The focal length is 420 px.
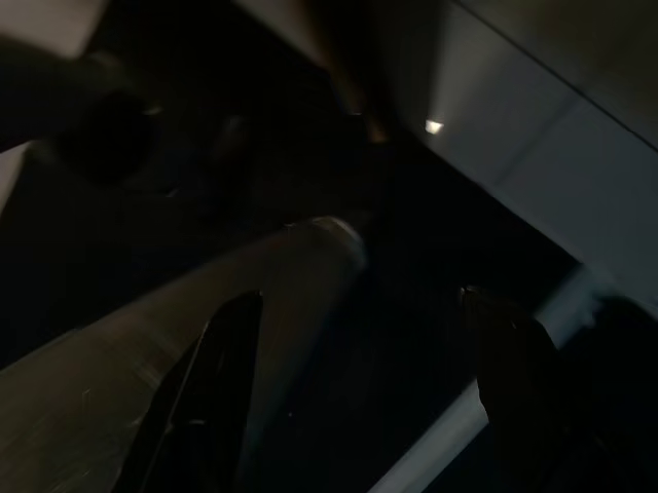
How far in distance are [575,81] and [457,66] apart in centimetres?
16.8

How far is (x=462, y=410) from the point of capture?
0.59 meters

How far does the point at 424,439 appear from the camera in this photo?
603 mm

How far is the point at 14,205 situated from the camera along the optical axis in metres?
0.75

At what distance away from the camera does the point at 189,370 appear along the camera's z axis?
0.08 metres

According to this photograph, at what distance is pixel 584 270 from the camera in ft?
1.83

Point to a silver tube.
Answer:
[207,309]

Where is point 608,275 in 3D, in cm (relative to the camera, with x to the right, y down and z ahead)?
(38.1, 4.8, 55.1)

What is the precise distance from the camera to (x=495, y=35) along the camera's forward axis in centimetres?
60.7

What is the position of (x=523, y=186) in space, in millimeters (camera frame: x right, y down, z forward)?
(281, -78, 584)

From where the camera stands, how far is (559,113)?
0.59 metres

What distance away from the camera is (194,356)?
0.271ft

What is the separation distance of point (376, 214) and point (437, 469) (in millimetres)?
389

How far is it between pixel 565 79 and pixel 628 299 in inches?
12.63

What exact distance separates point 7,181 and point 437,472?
886 mm
